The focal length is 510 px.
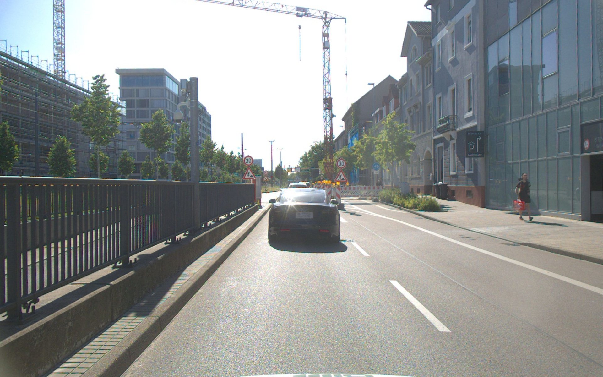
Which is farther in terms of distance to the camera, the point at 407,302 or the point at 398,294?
the point at 398,294

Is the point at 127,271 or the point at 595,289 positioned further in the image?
the point at 595,289

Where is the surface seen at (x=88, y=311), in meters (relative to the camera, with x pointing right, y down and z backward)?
(-1.85, 1.01, -4.29)

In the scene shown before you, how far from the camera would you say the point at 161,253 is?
745cm

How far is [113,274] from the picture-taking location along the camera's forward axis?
18.5 feet

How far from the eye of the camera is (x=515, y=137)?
26366 millimetres

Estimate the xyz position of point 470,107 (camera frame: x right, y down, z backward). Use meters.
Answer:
(10.72, -4.84, -33.09)

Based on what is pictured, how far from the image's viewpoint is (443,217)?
950 inches

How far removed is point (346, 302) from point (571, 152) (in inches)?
705

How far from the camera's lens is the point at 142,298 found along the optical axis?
5.90 meters

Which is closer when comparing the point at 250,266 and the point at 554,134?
the point at 250,266

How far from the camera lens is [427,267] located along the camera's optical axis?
977cm

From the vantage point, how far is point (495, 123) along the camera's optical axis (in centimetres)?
2907

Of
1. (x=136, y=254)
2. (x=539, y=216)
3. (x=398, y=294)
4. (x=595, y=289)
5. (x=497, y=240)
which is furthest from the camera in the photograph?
(x=539, y=216)

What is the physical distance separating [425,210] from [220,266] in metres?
21.0

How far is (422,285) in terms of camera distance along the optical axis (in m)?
8.09

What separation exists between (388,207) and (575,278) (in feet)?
79.8

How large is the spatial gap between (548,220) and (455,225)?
3631 mm

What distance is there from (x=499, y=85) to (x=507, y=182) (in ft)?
17.3

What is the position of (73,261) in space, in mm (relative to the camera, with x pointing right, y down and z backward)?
(-2083, 650, -4534)

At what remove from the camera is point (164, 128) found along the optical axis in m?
33.4

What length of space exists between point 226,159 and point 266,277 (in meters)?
55.5

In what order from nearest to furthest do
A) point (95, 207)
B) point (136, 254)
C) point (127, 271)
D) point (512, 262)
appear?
point (95, 207)
point (127, 271)
point (136, 254)
point (512, 262)
